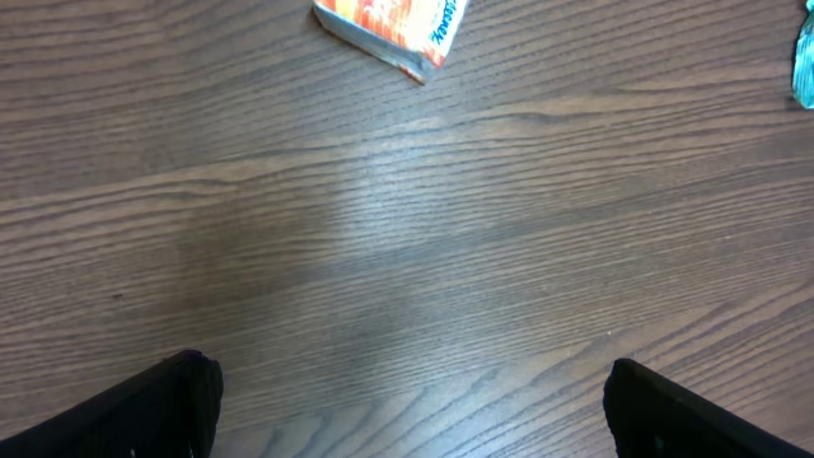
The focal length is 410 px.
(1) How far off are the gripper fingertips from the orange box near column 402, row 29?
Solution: 0.184 m
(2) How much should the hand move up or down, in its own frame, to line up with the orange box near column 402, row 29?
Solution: 0.072 m up
